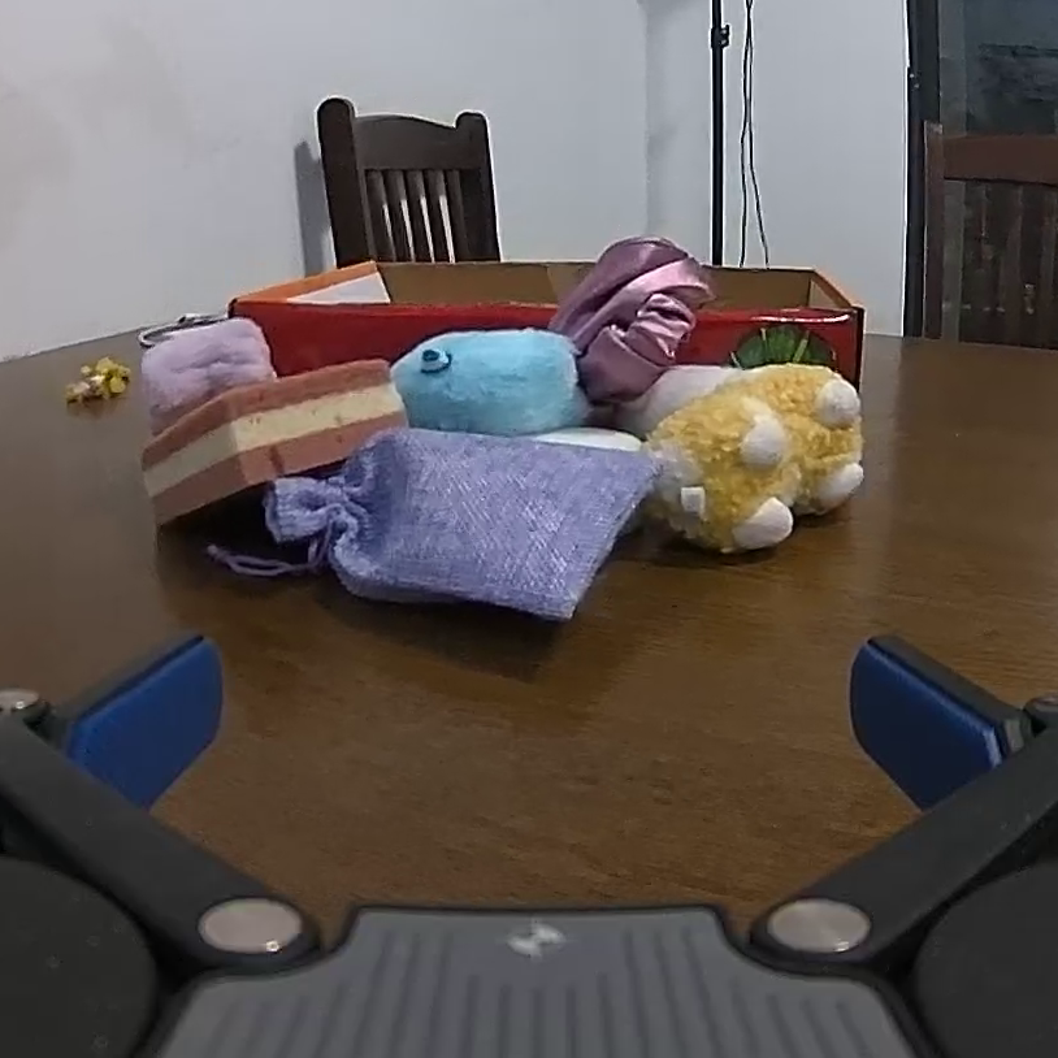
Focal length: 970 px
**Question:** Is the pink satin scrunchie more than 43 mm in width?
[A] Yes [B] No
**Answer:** [A] Yes

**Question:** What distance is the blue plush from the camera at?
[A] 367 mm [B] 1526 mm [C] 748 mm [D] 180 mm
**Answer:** [A] 367 mm

